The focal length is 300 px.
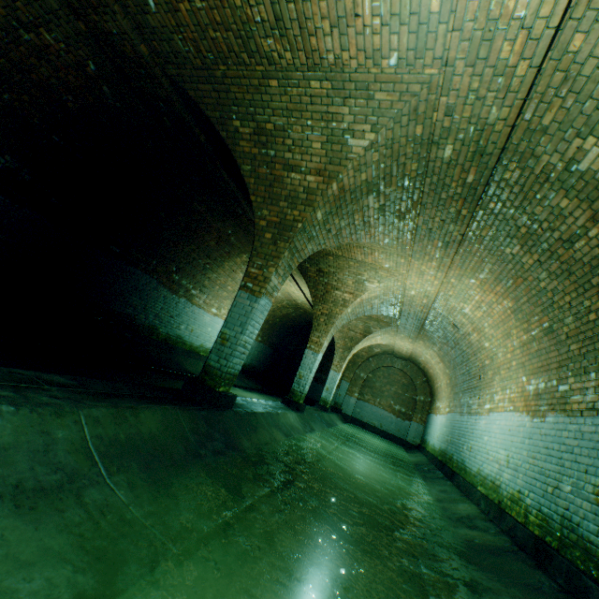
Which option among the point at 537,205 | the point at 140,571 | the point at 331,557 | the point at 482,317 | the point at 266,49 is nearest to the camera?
the point at 140,571

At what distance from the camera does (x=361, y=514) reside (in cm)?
416

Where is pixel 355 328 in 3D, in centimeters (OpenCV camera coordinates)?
(253, 130, 1362)

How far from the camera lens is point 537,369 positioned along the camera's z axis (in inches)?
203

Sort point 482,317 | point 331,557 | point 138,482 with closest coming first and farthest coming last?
point 138,482 < point 331,557 < point 482,317

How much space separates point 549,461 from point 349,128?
5344 mm

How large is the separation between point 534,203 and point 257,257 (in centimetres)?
406

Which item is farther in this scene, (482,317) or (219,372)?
(482,317)

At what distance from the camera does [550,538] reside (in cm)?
365

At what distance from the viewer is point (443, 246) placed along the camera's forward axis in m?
5.86

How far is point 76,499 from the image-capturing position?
5.90 feet

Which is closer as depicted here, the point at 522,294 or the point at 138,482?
the point at 138,482

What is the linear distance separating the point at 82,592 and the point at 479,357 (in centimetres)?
903

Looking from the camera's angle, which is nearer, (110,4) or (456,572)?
(456,572)

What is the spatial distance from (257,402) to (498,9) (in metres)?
7.09

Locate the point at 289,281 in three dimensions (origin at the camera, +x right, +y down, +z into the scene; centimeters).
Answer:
(-40, -74, 1215)

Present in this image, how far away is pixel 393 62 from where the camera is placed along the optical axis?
130 inches

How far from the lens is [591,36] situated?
8.11ft

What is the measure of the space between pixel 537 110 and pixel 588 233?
158 cm

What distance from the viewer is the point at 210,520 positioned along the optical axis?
2.27 m

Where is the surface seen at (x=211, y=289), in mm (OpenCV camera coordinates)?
(-3376, -379, 11555)

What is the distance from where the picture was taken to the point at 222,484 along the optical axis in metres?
2.91

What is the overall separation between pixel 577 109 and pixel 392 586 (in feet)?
15.8
